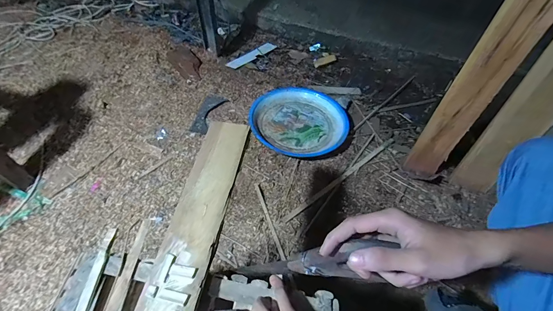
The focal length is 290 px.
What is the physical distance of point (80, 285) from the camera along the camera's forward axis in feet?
1.49

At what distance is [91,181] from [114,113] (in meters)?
0.32

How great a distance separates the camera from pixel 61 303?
43.9cm

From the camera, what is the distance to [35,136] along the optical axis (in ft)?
3.65

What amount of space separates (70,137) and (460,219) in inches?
56.59

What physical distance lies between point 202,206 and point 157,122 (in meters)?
0.81

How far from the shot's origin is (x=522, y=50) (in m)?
0.70

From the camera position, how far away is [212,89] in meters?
1.30

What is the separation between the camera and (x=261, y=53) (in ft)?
5.03

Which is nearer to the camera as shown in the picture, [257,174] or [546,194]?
[546,194]

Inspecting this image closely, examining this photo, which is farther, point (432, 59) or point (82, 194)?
point (432, 59)

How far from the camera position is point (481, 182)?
989 millimetres

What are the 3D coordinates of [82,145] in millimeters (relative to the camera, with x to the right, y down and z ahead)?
(-741, -37, 1117)

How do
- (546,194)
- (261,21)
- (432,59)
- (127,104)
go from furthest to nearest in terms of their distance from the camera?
1. (261,21)
2. (432,59)
3. (127,104)
4. (546,194)

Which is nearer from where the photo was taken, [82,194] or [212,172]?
[212,172]

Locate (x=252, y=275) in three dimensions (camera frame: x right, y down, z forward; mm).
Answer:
(-39, 193, 470)

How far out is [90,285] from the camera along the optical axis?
0.45 meters

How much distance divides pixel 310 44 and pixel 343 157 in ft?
2.60

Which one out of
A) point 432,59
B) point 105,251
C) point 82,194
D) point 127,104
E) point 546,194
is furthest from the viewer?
point 432,59

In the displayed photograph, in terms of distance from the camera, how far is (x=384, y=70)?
1.46m

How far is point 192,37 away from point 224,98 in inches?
23.10

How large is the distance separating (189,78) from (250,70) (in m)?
0.29

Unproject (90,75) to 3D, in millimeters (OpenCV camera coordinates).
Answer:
(-865, -373, 1358)
